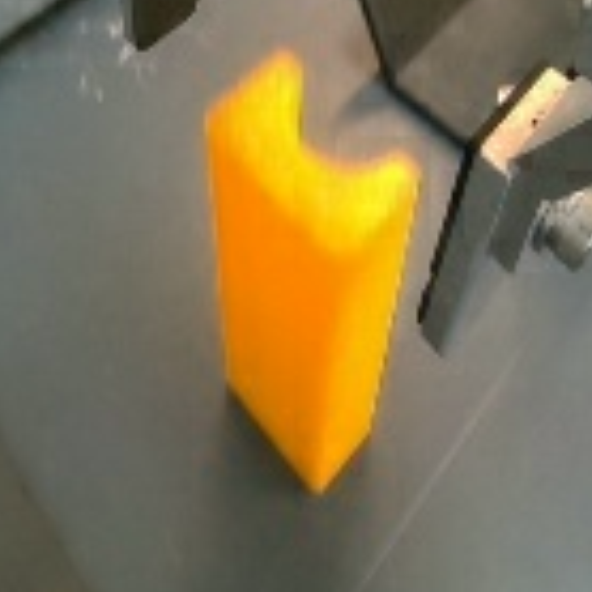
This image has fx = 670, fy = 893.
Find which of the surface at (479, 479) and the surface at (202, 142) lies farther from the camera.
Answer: the surface at (202, 142)
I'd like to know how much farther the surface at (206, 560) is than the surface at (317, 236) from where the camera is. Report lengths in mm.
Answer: roughly 68 millimetres
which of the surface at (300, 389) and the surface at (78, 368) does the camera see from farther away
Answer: the surface at (78, 368)
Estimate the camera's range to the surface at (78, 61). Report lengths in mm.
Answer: roughly 318 millimetres
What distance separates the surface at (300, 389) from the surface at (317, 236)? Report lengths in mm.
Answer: roughly 54 millimetres
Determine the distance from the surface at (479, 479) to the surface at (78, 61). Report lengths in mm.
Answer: roughly 231 millimetres
